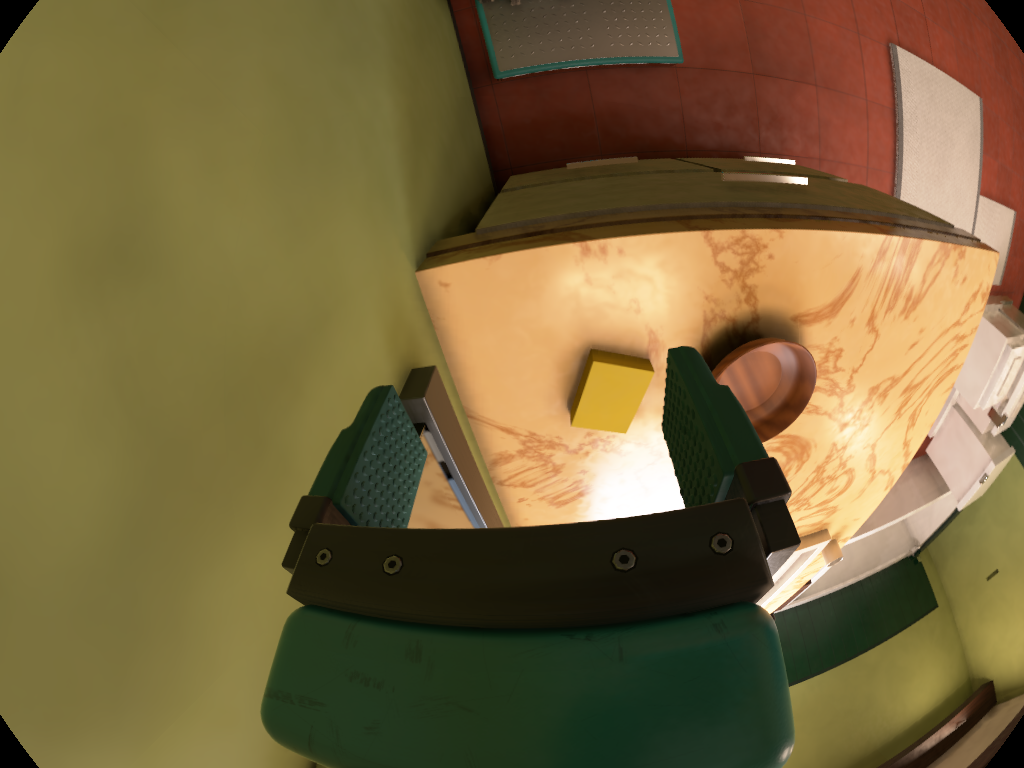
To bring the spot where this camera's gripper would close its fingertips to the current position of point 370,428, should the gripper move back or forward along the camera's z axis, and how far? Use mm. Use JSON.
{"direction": "back", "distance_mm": 21}

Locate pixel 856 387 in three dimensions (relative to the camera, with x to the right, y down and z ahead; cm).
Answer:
(59.8, 0.6, 43.9)

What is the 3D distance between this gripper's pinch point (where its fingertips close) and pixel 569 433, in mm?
412

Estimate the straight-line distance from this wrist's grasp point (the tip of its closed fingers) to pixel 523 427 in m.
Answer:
0.402

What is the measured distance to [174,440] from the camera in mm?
106

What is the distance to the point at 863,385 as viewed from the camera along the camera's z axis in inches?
17.11

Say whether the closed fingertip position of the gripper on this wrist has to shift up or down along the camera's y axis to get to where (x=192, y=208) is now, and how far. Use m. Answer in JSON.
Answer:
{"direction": "up", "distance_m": 0.093}

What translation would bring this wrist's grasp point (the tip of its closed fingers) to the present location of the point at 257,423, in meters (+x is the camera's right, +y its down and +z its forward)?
(-0.139, 0.012, 0.027)

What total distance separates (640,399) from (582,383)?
0.078m

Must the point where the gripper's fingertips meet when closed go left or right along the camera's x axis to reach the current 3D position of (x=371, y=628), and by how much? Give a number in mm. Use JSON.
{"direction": "left", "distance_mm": 33}

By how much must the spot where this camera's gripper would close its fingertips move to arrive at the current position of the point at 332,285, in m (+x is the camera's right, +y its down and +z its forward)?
(-0.137, -0.080, 0.106)

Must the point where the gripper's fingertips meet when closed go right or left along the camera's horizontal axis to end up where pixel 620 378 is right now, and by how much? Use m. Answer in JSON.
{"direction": "right", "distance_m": 0.123}

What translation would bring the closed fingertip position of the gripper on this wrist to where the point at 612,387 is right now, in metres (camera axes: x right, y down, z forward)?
(0.116, -0.004, 0.308)

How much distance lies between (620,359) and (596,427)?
10.4 cm

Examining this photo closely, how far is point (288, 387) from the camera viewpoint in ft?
0.609

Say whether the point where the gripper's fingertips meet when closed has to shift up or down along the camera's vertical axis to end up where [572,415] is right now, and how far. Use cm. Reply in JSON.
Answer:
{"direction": "down", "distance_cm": 3.3}

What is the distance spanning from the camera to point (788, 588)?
3.493ft

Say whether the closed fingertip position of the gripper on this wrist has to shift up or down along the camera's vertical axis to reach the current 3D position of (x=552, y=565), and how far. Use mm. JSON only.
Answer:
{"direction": "down", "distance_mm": 23}

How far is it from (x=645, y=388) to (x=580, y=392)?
83 millimetres

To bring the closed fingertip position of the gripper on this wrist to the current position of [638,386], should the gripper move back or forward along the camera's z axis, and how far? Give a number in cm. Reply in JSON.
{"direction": "forward", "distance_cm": 30.4}
